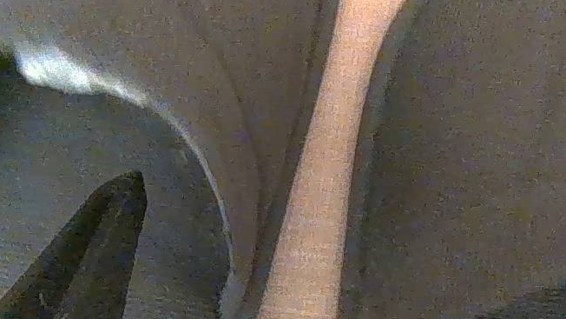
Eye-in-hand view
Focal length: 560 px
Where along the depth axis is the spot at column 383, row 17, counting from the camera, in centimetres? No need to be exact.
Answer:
20 centimetres
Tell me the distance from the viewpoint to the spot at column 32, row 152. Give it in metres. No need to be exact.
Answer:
0.16 metres
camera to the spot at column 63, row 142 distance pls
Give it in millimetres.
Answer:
161 millimetres
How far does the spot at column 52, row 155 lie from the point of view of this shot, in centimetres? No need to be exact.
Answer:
16 centimetres
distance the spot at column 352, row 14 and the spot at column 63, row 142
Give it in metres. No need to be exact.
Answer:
0.10 metres
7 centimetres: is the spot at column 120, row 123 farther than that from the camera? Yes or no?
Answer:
Yes
